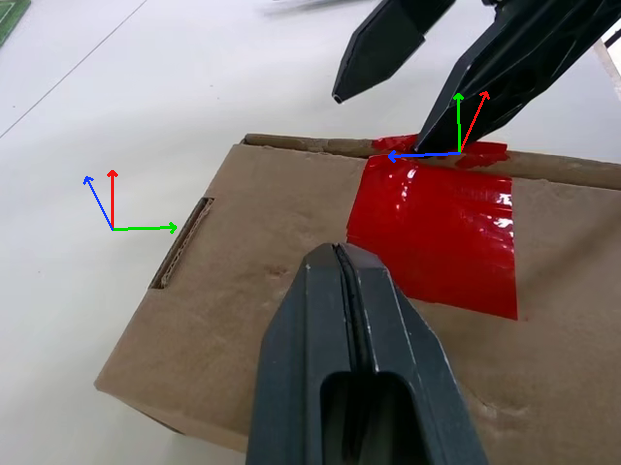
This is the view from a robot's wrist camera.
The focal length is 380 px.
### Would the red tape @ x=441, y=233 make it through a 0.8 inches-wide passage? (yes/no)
no

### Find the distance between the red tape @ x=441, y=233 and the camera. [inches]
4.4 inches

